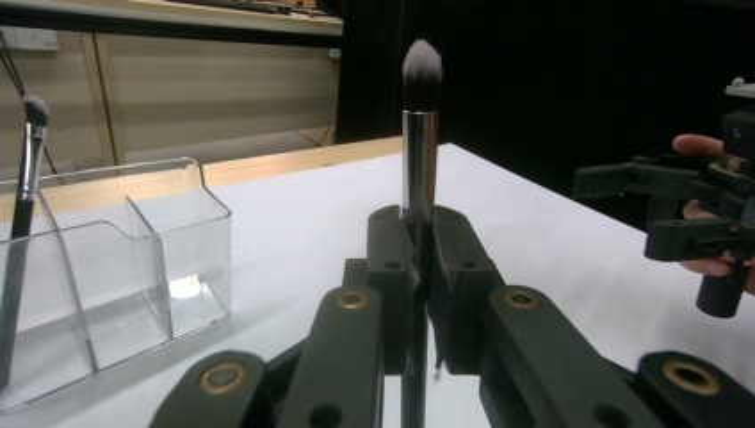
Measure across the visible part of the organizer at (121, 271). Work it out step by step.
Real span ≈ 11.4 cm
Opposite edges: (96, 169), (122, 360)
Span in the image = sqrt((122 - 96)^2 + (360 - 169)^2) = 193 px
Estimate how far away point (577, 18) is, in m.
1.046
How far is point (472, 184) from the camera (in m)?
0.567
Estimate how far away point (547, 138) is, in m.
1.163
